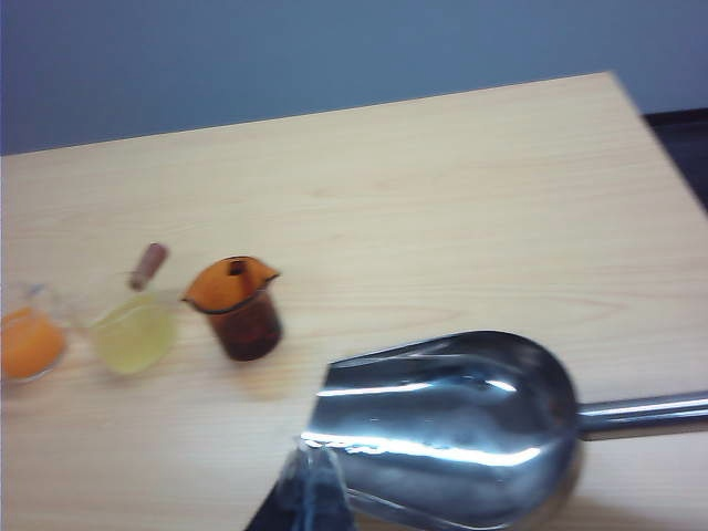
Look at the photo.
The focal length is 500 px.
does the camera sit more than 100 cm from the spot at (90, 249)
nope
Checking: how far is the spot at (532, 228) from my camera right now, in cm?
44.4
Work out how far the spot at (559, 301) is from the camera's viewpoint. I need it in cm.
37.9
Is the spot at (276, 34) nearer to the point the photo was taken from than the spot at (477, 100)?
nope
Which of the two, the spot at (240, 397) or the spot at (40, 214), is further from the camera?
spot at (40, 214)
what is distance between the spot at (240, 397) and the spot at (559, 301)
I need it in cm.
24.6
